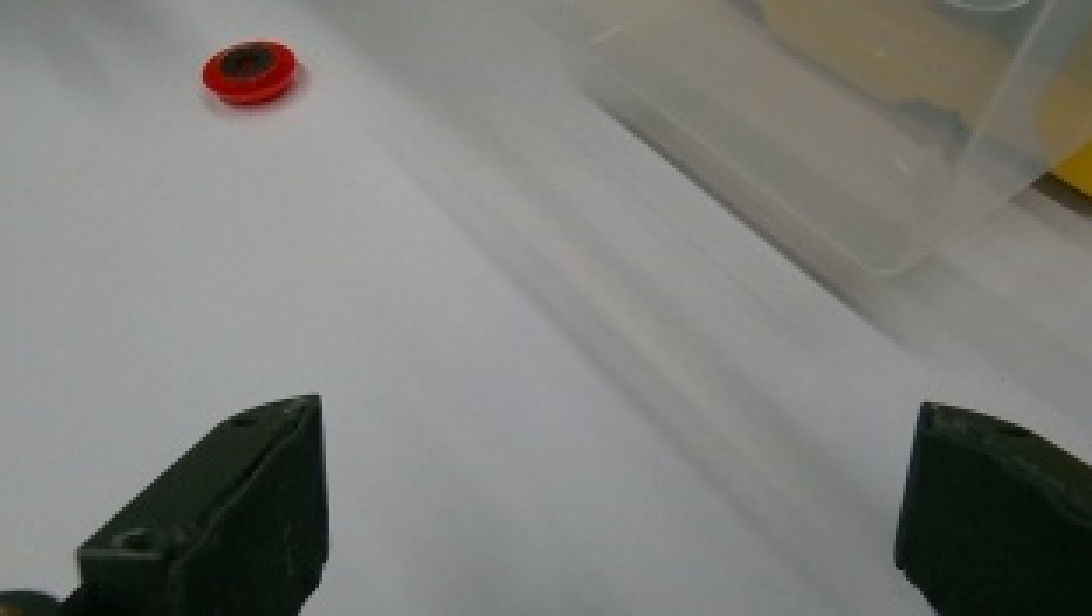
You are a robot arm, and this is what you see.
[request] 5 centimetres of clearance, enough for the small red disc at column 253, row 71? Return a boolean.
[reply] true
